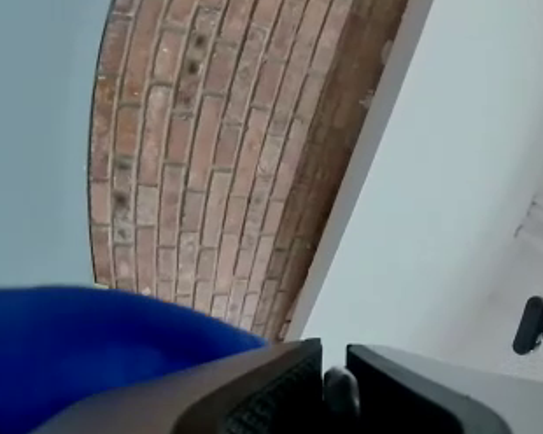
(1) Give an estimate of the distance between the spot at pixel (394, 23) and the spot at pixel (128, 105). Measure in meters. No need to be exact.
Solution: It comes to 0.73 meters.
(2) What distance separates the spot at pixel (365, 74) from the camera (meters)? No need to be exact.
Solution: It's roughly 0.66 meters from the lens.
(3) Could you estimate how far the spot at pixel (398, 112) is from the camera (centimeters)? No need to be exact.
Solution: Depth: 59 centimeters.
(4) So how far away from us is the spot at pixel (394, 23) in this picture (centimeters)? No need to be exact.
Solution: Approximately 60 centimeters.
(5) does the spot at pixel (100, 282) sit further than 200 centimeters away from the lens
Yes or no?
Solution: no
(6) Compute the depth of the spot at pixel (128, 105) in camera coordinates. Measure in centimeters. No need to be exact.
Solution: I'd estimate 56 centimeters.
